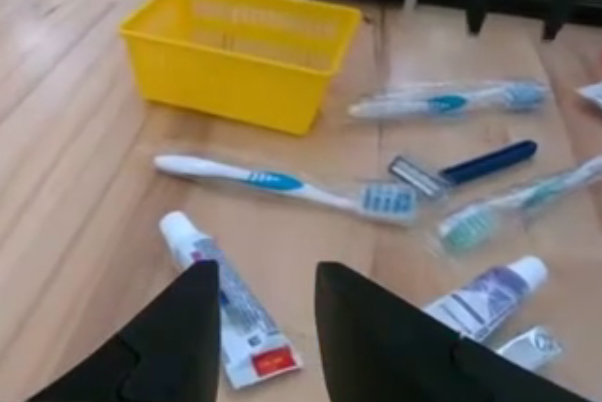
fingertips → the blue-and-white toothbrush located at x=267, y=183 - 25.0 cm
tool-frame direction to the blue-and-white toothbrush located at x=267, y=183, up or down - down
